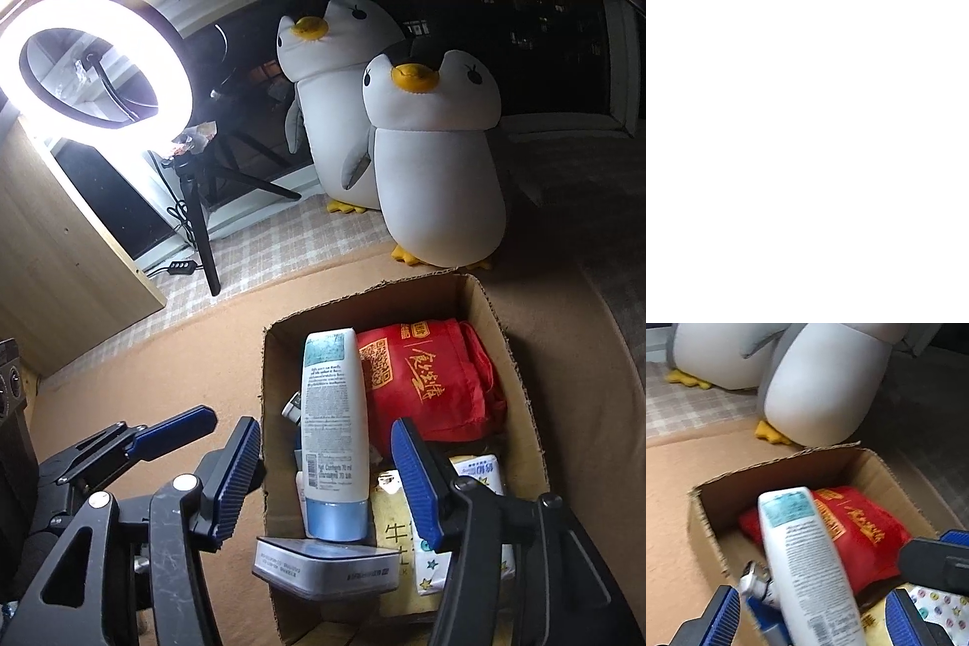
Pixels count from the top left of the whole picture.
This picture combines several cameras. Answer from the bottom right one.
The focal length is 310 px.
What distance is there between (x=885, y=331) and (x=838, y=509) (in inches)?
6.46

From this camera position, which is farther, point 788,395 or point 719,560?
point 788,395

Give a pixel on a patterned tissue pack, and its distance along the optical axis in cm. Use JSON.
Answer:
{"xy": [949, 616], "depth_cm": 18.9}

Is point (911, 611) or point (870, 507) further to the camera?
point (870, 507)

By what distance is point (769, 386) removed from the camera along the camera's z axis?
299 millimetres

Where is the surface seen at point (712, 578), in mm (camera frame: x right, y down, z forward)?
(-65, 62, 199)

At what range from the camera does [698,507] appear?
181 mm

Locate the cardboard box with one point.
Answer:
(705, 519)

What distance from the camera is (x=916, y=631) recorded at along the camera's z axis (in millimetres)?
84

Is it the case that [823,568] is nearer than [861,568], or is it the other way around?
[823,568]

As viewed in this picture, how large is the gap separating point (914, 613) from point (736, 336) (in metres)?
0.313

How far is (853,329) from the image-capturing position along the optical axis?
248 mm

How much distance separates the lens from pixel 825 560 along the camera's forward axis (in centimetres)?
18.7

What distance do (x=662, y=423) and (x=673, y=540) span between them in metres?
0.139

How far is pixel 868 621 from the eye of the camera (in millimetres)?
205

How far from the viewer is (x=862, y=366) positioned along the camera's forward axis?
27.1 cm

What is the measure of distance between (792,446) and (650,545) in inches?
7.30

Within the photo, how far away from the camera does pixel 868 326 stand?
0.246 meters

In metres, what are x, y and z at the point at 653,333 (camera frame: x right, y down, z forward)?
(-0.216, -0.217, 0.370)
